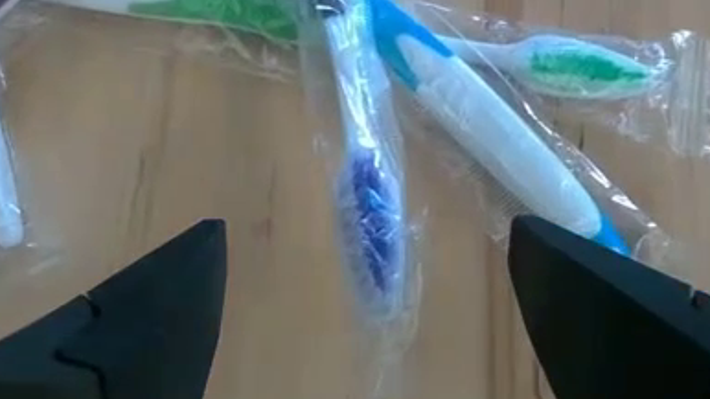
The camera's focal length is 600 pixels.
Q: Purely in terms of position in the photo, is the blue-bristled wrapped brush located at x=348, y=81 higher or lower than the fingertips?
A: higher
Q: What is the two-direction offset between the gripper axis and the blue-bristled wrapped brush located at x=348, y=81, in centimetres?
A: left 0.5, up 2.1
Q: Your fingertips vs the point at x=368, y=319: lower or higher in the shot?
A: higher
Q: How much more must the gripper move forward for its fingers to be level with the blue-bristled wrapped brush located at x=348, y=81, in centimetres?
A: 3.1
